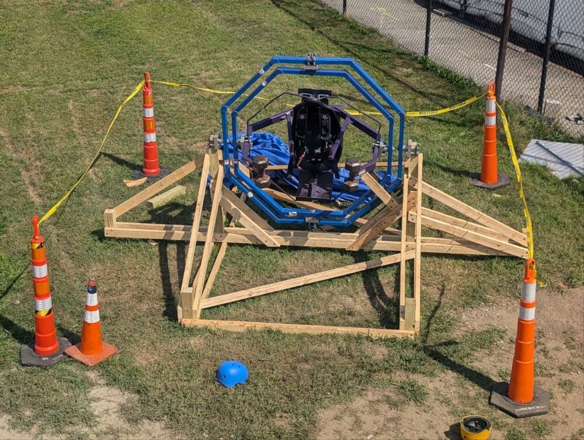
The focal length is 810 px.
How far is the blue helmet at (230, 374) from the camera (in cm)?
711.7
